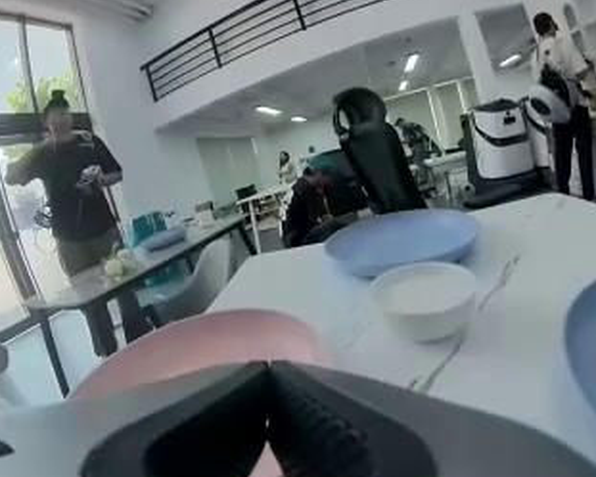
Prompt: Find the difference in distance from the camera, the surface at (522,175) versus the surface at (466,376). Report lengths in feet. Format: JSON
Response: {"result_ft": 8.5}

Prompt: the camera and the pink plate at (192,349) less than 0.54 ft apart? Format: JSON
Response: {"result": false}

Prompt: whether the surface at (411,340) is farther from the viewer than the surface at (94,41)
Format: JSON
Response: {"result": false}

